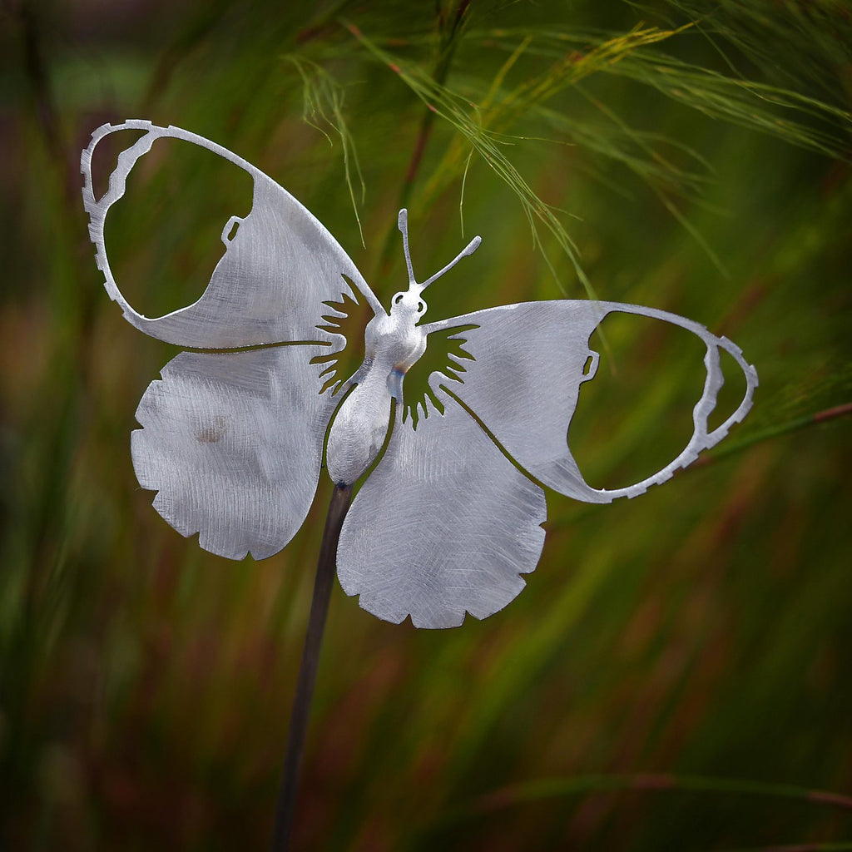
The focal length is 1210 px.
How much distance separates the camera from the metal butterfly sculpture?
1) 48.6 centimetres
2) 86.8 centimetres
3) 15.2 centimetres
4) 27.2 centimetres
4
